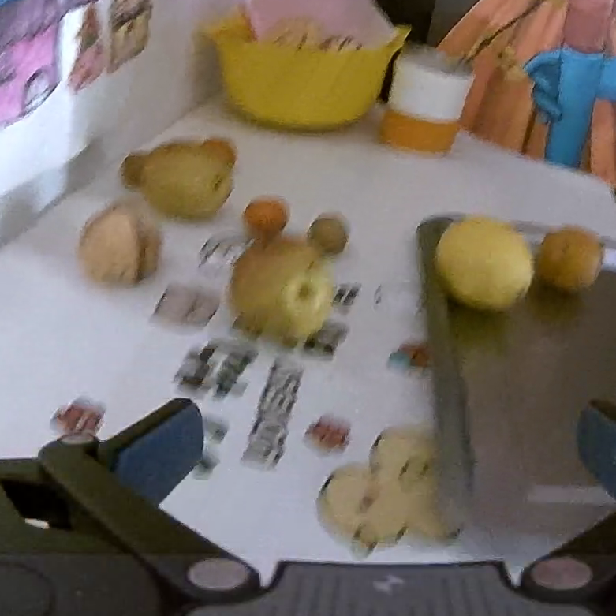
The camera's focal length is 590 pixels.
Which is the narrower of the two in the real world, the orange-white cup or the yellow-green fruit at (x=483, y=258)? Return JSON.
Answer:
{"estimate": "yellow-green fruit"}
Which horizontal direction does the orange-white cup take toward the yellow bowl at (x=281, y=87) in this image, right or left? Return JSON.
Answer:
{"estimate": "left"}
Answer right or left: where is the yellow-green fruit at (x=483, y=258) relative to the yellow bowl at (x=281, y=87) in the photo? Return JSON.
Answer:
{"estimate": "right"}
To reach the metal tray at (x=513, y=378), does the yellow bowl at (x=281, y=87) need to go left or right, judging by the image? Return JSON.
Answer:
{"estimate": "right"}
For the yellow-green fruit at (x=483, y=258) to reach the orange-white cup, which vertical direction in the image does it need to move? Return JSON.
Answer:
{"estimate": "up"}
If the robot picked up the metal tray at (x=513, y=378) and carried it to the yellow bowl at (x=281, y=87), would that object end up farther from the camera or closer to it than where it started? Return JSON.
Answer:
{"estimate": "farther"}
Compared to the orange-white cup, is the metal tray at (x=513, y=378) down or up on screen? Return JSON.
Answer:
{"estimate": "down"}
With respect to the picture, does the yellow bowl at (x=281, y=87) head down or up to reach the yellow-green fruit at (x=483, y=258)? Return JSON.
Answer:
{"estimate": "down"}
